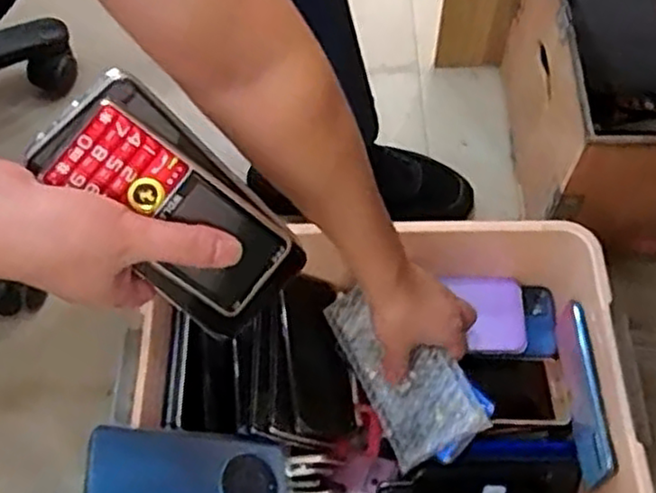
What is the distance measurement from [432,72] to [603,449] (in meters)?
0.568

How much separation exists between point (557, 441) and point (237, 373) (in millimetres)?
300

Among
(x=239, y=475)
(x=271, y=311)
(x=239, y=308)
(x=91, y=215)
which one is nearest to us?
(x=91, y=215)

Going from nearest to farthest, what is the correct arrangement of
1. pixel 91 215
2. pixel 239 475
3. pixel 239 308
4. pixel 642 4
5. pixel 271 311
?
pixel 91 215 → pixel 239 308 → pixel 239 475 → pixel 271 311 → pixel 642 4

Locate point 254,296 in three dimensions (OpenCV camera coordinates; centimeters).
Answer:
(-4.2, 2.8, 41.5)

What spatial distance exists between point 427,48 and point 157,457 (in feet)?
2.165

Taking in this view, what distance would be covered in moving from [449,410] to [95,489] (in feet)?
0.949

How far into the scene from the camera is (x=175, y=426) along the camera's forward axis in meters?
0.607

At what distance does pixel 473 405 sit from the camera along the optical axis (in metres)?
0.619

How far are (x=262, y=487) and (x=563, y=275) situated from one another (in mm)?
337

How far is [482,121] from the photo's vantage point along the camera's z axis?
0.949m

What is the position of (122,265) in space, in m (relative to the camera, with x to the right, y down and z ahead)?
(-0.105, 0.009, 0.372)

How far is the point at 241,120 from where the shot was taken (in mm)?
418

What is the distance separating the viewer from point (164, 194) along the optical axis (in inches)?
15.15

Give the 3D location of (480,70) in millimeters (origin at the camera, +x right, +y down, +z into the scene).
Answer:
(216, -248, 985)

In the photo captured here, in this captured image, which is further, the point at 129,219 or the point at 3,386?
the point at 3,386

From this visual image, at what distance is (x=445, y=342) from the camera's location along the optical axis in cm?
60.2

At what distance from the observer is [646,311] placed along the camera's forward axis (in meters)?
0.819

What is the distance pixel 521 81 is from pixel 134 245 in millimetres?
605

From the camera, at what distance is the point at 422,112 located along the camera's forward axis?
3.119 feet

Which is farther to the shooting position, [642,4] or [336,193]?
[642,4]

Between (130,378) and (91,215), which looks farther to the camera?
(130,378)

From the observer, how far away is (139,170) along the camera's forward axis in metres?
0.379
